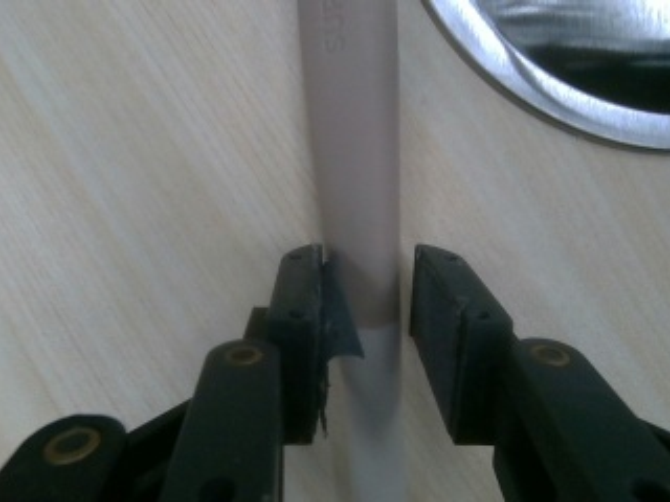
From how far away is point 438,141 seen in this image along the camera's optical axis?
118mm

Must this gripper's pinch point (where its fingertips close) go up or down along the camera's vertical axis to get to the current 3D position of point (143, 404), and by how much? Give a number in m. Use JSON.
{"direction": "down", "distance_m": 0.032}

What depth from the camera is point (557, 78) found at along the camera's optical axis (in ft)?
0.380

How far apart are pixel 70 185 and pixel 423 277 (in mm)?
93

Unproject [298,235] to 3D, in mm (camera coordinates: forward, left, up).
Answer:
(118, 9, 4)

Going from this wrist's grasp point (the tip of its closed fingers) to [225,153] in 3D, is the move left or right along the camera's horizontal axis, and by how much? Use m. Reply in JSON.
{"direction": "left", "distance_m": 0.035}

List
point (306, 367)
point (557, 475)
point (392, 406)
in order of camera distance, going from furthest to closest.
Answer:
point (392, 406) > point (306, 367) > point (557, 475)

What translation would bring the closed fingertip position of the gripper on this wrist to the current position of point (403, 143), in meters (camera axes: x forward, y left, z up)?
(0.006, -0.011, 0.036)

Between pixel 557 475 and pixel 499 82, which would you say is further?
pixel 499 82

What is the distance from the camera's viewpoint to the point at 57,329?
4.57 inches

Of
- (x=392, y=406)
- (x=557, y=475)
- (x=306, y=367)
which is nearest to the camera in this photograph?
(x=557, y=475)

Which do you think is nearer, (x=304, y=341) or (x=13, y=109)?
(x=304, y=341)

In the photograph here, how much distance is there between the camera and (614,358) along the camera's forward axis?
0.120m

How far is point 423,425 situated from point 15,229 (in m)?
0.118

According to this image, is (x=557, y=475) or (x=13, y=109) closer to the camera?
(x=557, y=475)

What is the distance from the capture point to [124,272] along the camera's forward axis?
11.7cm

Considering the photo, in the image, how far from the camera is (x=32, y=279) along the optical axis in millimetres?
116

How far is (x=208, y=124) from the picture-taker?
4.60 inches

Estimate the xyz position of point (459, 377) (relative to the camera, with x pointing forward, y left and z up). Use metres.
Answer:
(0.075, -0.020, -0.021)

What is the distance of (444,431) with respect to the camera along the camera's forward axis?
119 mm

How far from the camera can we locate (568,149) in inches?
4.69

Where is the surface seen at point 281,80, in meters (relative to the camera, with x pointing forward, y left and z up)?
(0.117, 0.014, 0.044)

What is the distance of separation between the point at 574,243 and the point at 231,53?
0.335 feet

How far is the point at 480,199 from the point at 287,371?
0.236ft

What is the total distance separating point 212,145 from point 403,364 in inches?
2.84

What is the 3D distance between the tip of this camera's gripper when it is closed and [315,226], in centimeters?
1.9

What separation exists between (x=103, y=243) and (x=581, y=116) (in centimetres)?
12.7
